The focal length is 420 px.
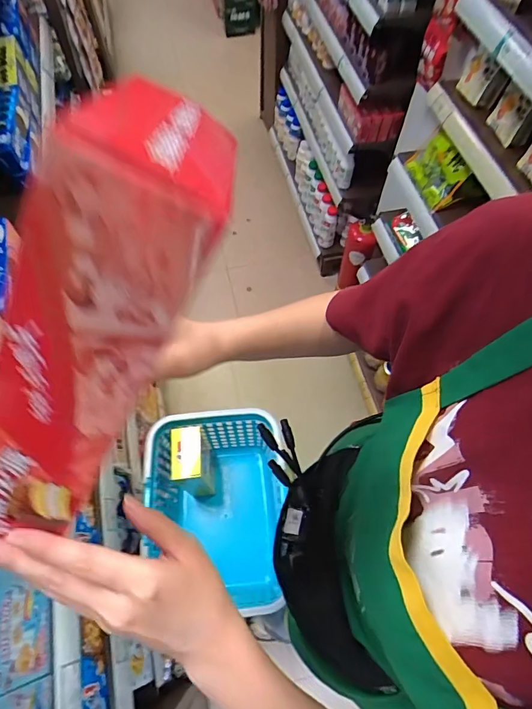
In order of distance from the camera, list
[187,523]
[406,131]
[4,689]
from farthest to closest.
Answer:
1. [406,131]
2. [187,523]
3. [4,689]

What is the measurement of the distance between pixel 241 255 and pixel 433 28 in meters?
1.063

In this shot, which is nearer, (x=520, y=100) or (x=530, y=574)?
(x=530, y=574)

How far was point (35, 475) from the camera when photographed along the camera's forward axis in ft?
0.706

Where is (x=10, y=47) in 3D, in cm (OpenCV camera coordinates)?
(-58.6, -70.5, 97.4)

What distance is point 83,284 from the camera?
0.149m

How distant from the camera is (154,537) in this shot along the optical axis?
29.4 cm

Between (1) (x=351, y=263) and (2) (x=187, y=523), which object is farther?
(1) (x=351, y=263)

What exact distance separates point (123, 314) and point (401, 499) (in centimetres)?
25.4

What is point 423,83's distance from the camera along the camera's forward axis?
43.64 inches

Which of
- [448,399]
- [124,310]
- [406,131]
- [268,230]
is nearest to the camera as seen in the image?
[124,310]

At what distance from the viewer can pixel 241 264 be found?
73.89 inches

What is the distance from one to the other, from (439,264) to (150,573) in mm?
288

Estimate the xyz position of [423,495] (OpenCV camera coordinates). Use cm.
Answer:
(12.4, 11.2, 33.6)

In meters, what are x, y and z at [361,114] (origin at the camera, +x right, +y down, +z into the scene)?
(0.302, -0.758, 1.340)

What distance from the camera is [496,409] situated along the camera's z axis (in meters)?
0.284

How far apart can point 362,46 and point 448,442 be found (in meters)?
1.373

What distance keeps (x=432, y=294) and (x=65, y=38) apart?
1.555 meters

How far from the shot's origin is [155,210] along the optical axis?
134 mm

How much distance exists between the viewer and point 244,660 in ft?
0.999

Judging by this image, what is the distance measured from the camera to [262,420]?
937 mm

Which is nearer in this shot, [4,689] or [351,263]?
[4,689]

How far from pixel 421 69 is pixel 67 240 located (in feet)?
4.106
